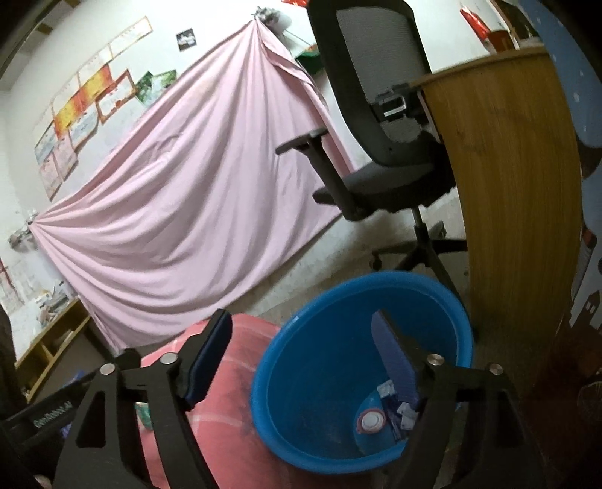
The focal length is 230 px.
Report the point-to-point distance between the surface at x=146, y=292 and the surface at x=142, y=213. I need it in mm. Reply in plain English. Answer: Straight line: 403 mm.
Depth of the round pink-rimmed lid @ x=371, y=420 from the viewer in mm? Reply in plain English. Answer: Depth: 328 mm.
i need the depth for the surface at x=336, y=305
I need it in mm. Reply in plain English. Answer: It's 336 mm away.
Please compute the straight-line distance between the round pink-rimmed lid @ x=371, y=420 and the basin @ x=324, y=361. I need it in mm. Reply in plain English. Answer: Best guess: 165 mm.
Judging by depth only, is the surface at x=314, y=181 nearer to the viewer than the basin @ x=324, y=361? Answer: no
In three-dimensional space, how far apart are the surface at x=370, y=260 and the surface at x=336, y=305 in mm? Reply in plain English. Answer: approx 840 mm
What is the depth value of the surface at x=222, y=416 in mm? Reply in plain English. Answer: I'd say 182 mm.
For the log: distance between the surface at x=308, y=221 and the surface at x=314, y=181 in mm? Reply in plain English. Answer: My estimate is 195 mm.
